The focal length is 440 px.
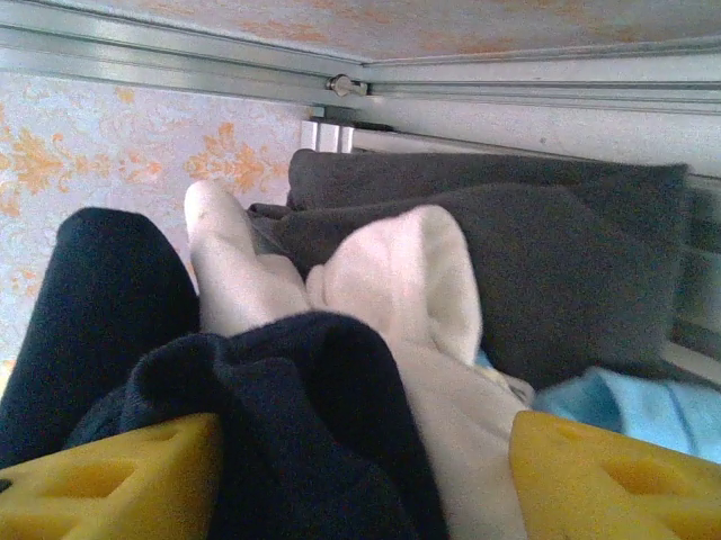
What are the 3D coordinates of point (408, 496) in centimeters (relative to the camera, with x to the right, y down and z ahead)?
(0.9, 4.7, 8.9)

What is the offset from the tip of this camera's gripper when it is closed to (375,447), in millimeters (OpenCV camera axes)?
(2, 3, -1)

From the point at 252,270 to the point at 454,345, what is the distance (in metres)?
0.076

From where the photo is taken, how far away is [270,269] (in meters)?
0.172

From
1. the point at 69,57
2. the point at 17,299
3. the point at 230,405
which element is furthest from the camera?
the point at 17,299

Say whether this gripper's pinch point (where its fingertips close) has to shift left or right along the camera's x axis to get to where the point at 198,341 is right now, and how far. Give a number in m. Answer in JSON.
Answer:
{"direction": "left", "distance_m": 0.034}

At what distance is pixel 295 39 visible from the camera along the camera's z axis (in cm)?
24.6

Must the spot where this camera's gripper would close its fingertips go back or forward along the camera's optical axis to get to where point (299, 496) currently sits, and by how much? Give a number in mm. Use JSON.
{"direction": "back", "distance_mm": 18}

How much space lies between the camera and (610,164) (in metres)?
0.129

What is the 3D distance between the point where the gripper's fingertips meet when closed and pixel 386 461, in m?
0.007

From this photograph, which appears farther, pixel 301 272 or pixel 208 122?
pixel 208 122

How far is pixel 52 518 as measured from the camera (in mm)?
57

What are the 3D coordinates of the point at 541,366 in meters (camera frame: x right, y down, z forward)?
(0.050, 0.028, 0.124)

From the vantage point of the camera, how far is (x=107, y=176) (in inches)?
10.49

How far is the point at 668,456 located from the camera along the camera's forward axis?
0.070 m

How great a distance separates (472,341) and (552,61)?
0.446 feet

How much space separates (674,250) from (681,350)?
0.111 ft

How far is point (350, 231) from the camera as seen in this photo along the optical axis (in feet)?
0.581

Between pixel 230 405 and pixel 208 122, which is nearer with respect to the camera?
pixel 230 405

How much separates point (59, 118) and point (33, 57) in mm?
37

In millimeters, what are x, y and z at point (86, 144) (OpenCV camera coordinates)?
(-163, -71, 255)

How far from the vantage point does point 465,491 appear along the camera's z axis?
91 millimetres

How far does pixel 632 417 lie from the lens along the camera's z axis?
0.327ft

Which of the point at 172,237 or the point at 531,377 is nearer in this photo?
the point at 531,377

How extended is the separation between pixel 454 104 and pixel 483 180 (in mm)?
96

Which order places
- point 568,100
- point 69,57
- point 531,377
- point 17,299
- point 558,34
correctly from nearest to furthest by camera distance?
point 531,377, point 558,34, point 568,100, point 69,57, point 17,299

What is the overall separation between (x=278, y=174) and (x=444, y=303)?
0.221 meters
